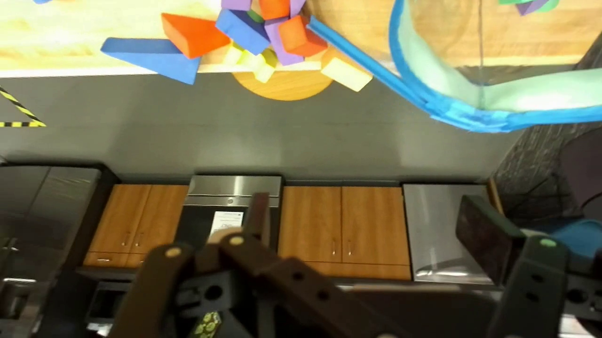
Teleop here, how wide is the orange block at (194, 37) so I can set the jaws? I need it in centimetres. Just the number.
6.2
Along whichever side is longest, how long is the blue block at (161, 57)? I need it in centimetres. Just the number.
15.0
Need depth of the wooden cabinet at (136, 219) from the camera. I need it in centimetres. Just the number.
254.3
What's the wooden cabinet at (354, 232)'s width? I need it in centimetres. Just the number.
83.6
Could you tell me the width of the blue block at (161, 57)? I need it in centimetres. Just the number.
4.8
